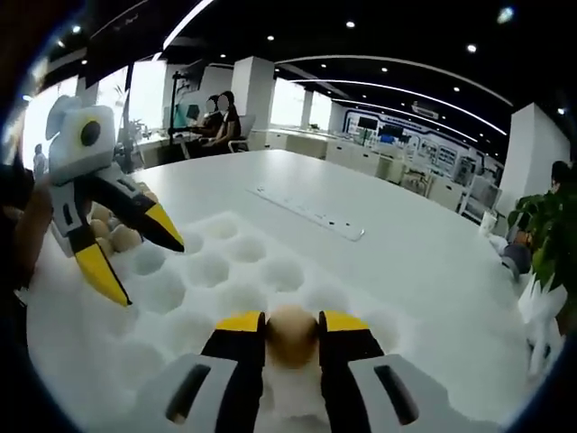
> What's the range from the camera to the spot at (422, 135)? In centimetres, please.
500 cm
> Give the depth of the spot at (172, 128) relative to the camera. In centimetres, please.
140 cm
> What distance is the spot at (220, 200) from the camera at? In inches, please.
15 in
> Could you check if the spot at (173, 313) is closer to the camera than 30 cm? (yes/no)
yes
